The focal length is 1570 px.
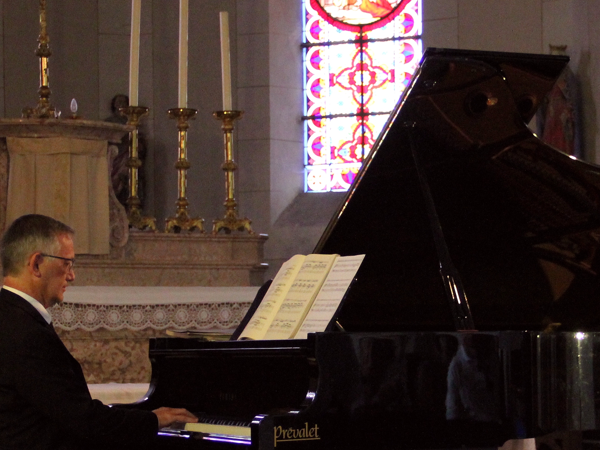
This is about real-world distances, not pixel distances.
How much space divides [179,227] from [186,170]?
0.93ft

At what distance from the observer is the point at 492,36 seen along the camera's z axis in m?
11.5

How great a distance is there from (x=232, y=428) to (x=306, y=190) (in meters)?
8.02

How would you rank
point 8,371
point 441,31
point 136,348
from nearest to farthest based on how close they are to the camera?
point 8,371 < point 136,348 < point 441,31

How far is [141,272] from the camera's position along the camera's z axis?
751cm

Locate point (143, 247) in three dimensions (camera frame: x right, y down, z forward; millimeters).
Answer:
(-748, 111, 7576)

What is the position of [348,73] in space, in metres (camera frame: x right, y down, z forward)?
(0.38, -1.18, 12.27)

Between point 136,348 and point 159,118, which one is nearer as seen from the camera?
point 136,348

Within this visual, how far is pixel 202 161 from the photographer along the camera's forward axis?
1208 centimetres

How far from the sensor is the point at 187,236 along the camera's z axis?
7.67 metres

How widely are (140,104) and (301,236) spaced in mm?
1651

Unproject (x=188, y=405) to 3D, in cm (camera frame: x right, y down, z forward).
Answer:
(-33, 54, 469)

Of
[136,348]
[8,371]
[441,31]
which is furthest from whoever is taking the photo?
[441,31]

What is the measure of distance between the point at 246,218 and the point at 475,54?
430 centimetres

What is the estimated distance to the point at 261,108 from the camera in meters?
12.1

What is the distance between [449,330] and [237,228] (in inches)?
117

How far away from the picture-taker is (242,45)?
40.1 ft

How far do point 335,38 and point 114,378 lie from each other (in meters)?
5.80

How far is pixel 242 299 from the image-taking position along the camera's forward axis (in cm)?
713

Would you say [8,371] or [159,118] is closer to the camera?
[8,371]

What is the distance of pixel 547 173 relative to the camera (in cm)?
501

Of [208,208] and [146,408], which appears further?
[208,208]

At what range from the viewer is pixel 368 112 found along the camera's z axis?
12.2m
